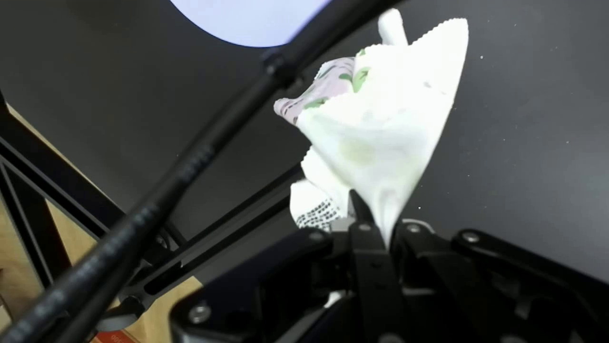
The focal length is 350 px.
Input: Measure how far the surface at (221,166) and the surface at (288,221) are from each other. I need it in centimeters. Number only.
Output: 12.0
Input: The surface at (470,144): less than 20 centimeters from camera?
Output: Nope.
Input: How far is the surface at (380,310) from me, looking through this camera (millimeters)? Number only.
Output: 78
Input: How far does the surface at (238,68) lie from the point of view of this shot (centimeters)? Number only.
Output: 42.1
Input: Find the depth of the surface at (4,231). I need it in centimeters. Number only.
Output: 152.1
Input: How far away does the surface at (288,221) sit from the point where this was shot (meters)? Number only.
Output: 0.495
